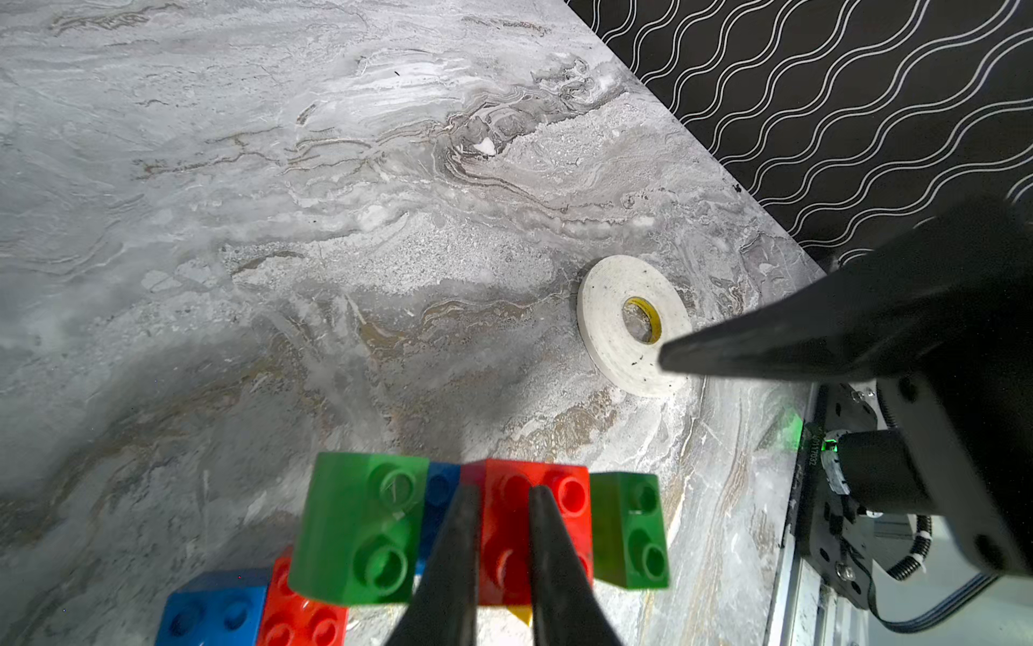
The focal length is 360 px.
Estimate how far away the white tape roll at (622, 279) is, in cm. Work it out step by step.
Physical size ≈ 12.0 cm
Edge pixels: (629, 392), (637, 258)
Size in pixels = √((637 - 629)² + (392 - 258)²) = 134 px
Distance from the camera = focal length · physical size / size in pixels = 360 · 12.0 / 134 = 32.2 cm
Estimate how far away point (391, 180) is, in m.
0.280
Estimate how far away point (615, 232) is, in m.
0.359
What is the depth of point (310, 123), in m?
0.271
